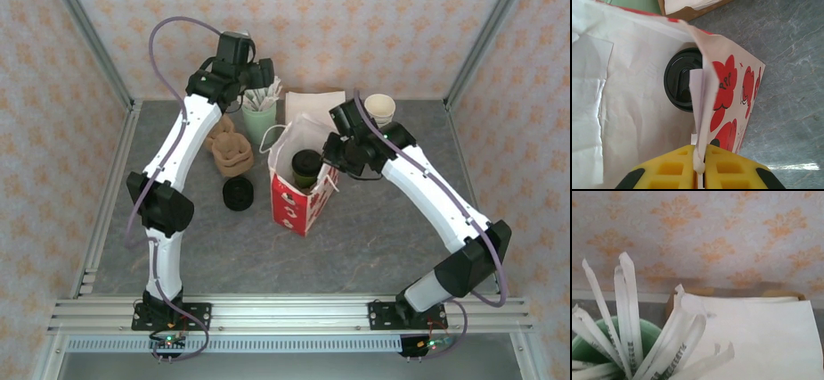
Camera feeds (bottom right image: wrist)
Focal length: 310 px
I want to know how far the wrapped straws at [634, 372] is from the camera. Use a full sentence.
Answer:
The distance between the camera and the wrapped straws at [634, 372] comes out to 292 millimeters.
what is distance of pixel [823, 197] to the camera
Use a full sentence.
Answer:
In camera coordinates, pixel [823, 197] has a depth of 375 millimeters.
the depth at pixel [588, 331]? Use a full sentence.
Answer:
From the look of it, pixel [588, 331] is 250 millimeters from the camera.
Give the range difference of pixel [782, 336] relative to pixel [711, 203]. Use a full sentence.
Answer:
The front-to-back separation from pixel [711, 203] back to pixel [782, 336] is 97 millimeters.
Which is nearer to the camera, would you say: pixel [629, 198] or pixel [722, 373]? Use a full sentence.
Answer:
In the depth comparison of pixel [629, 198] and pixel [722, 373], the closer one is pixel [629, 198].
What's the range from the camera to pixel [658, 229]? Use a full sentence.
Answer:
The distance from the camera to pixel [658, 229] is 378 millimeters.
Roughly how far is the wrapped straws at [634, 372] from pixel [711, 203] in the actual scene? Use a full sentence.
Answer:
The distance separating the wrapped straws at [634, 372] and pixel [711, 203] is roughly 203 millimeters.
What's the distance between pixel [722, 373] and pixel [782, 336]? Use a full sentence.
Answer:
Measured point to point, pixel [722, 373] and pixel [782, 336] are 109 millimeters apart.
